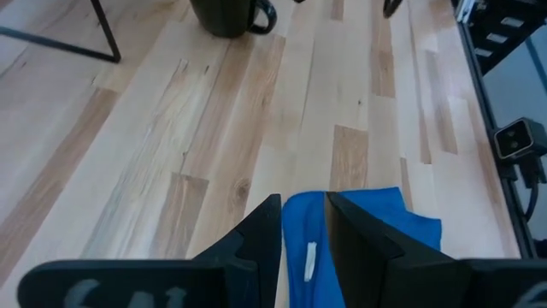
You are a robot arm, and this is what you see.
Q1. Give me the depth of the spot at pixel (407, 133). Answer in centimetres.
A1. Approx. 38.0 cm

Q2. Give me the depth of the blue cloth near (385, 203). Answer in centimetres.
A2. Approx. 31.2 cm

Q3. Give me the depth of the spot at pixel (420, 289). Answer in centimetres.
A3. Approx. 4.7 cm

